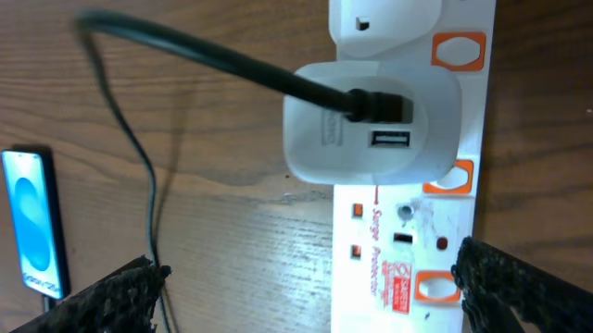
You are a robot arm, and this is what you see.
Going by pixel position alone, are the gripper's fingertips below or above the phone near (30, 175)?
Below
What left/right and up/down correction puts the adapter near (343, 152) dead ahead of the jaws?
Right 0.019m / up 0.026m
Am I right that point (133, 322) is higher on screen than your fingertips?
No
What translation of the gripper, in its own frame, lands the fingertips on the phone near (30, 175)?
Left 0.267m / down 0.063m / forward 0.195m
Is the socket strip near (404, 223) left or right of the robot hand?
Right
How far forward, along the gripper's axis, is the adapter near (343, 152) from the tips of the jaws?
0.039m
